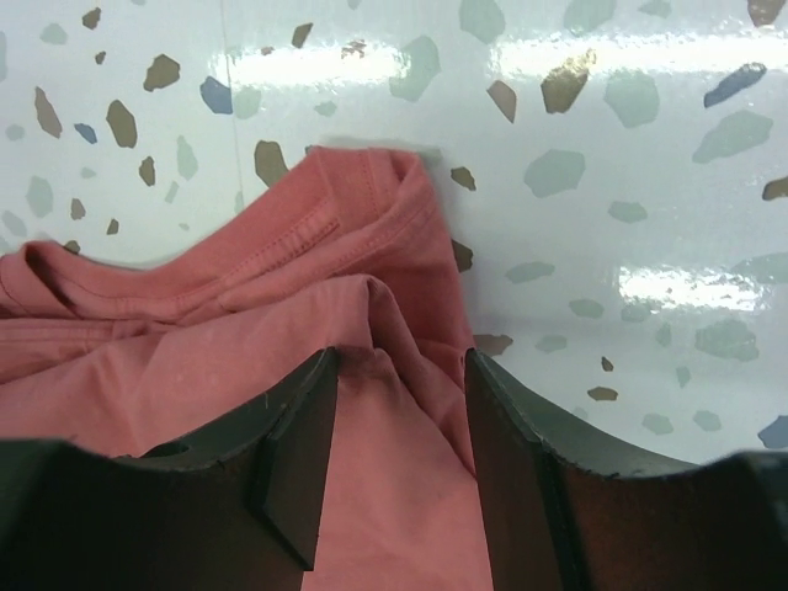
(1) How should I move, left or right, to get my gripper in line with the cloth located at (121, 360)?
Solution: left
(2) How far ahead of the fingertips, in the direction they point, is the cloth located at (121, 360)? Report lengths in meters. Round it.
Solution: 0.03
